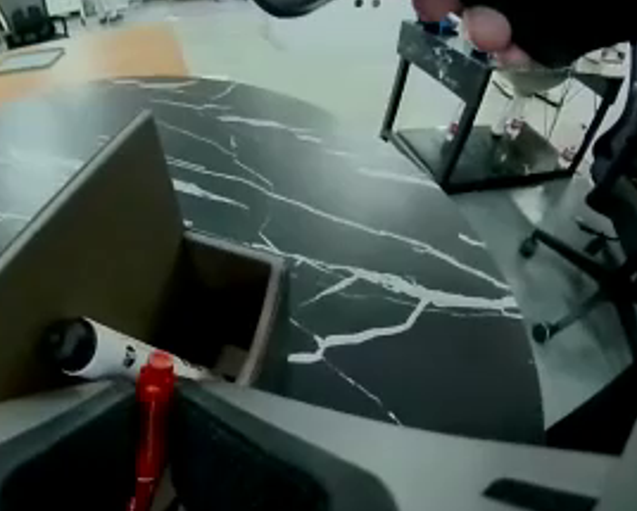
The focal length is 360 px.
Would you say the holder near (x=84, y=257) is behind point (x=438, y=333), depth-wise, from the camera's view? No.
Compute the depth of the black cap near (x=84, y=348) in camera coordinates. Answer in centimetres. 8.6 centimetres.
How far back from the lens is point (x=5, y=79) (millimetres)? 982 millimetres.
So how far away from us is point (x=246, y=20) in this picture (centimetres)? 419.9 centimetres.
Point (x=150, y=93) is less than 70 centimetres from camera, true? Yes.
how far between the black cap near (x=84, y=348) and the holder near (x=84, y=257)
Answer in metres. 0.029 metres.
